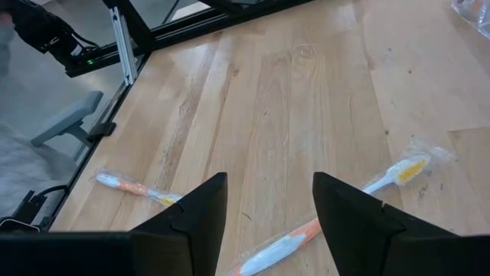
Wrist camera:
Tell me which way, left or right, the TCP should go for the orange grip @ [309, 229]. Answer in a sentence.
Answer:
With the gripper as reference, the orange grip @ [309, 229] sits to the right.
Using the camera on the wrist, should the hand be nudged up or down to point right at the orange grip @ [309, 229]? Answer in a sentence.
Answer:
Aiming the end effector at the orange grip @ [309, 229] requires, in the camera image, a move down.
How far forward along the tool axis does the orange grip @ [309, 229] sit relative to the gripper's fingertips? Answer in a sentence.
Answer:
To be level with the orange grip @ [309, 229], the gripper must still advance 6.9cm.
